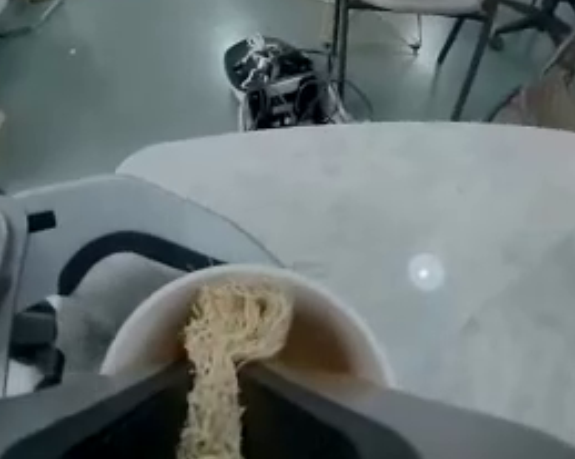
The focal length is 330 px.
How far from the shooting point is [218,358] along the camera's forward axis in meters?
0.10

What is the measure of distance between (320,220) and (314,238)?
1.2 cm

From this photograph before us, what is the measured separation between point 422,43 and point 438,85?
274mm

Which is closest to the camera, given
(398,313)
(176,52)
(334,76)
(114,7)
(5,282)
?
(5,282)

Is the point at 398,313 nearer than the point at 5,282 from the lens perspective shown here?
No

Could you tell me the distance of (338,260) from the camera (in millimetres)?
193

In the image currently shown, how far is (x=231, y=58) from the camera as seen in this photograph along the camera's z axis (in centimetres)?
116.1

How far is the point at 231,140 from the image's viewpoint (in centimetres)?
23.2

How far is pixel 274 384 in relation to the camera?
0.09m

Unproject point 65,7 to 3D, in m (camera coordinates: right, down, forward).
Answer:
(-1.502, -1.550, 1.708)

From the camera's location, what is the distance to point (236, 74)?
1124 mm

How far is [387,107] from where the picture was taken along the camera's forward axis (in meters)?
1.18

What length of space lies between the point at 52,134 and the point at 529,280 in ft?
5.17

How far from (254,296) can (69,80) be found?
1.77 m

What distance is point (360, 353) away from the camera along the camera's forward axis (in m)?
0.12

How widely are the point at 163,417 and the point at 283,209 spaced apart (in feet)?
0.47

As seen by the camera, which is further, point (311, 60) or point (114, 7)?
point (114, 7)

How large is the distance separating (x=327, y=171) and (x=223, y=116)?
107.6cm

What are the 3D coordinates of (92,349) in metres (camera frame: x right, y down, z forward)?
(-0.106, 0.070, 0.164)

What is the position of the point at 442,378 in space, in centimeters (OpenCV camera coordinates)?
(8.0, 7.6, 16.5)

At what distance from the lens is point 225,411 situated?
100 mm

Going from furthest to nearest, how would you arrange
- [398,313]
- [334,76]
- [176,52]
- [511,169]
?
1. [176,52]
2. [334,76]
3. [511,169]
4. [398,313]

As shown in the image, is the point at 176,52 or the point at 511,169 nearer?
the point at 511,169
